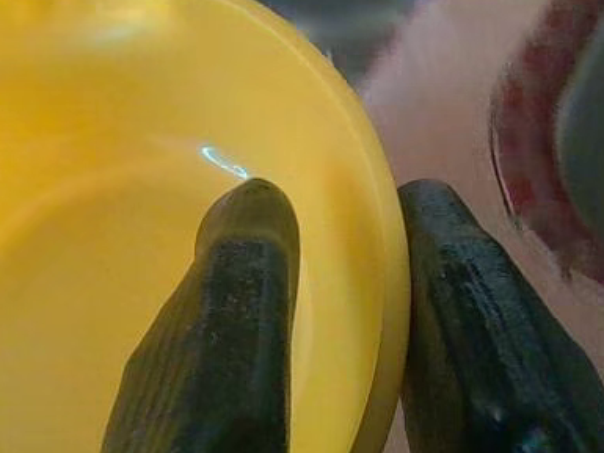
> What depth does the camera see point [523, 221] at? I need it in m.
0.170m
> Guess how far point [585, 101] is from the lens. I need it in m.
0.205m
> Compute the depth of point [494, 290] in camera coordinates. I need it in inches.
2.7in
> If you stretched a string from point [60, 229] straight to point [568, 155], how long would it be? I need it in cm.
15.1cm
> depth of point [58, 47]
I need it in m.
0.132m
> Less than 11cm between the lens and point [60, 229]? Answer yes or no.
No
